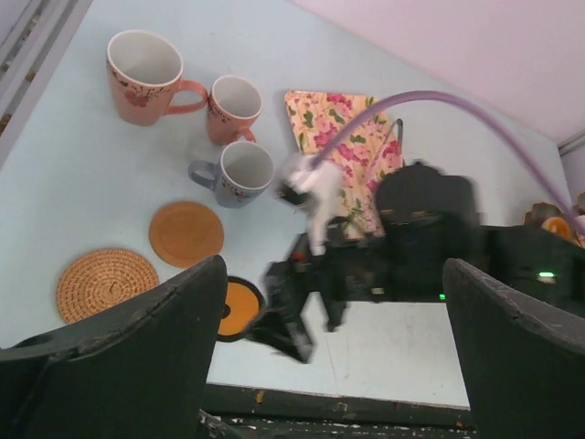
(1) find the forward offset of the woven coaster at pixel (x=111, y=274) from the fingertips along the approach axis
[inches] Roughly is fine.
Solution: 6 in
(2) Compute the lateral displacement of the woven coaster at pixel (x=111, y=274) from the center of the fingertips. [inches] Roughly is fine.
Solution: left 10 in
